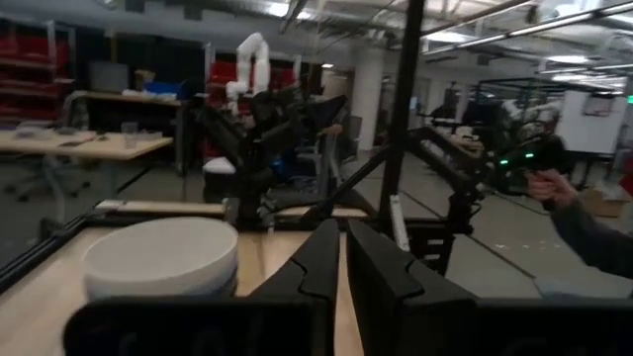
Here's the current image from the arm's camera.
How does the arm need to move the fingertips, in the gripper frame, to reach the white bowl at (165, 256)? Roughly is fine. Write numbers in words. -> One hundred sixty-nine millimetres left, one hundred thirty millimetres down, one hundred eighty-six millimetres forward
